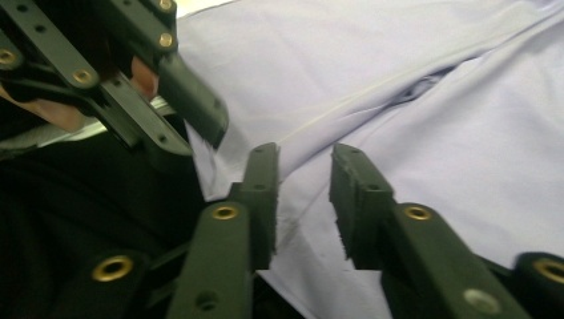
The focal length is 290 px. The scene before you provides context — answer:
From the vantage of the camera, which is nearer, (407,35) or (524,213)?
(524,213)

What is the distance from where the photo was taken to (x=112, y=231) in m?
0.23

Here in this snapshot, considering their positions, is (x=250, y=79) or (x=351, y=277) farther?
(x=250, y=79)

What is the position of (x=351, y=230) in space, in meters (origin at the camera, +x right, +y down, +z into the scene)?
(0.020, 0.020, 0.080)

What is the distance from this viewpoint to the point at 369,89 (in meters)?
0.19

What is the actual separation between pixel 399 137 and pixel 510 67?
108 millimetres

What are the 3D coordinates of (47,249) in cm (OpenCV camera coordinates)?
(-16.9, 6.5, 20.7)

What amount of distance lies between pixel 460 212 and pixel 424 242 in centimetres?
8.5

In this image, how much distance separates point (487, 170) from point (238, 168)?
128 millimetres

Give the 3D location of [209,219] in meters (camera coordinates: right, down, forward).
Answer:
(-0.017, 0.014, 0.069)

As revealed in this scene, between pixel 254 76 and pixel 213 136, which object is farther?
pixel 254 76

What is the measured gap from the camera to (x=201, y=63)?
0.22 m

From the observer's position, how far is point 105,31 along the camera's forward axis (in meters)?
0.14

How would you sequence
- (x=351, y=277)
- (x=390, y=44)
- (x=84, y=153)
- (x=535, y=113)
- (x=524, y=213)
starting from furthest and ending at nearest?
1. (x=84, y=153)
2. (x=390, y=44)
3. (x=535, y=113)
4. (x=524, y=213)
5. (x=351, y=277)

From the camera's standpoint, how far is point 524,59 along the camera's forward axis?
0.20 m

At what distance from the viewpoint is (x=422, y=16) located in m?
0.25

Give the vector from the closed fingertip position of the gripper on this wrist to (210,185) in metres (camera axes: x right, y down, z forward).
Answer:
(-0.048, 0.008, 0.049)

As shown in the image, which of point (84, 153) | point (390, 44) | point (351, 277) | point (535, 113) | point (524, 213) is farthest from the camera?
point (84, 153)

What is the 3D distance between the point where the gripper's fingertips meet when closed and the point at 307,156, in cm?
4.9

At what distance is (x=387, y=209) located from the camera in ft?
0.25

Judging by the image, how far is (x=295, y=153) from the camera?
16.1 cm

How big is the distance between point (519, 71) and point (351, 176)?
186 mm

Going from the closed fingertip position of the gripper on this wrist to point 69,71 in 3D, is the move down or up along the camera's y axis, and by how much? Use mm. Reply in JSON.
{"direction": "up", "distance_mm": 40}

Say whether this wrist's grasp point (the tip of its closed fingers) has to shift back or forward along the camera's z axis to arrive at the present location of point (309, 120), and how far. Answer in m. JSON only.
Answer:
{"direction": "forward", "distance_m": 0.062}

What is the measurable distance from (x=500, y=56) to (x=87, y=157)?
0.36 metres

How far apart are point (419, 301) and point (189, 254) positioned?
1.88 inches

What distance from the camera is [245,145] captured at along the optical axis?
0.17 metres
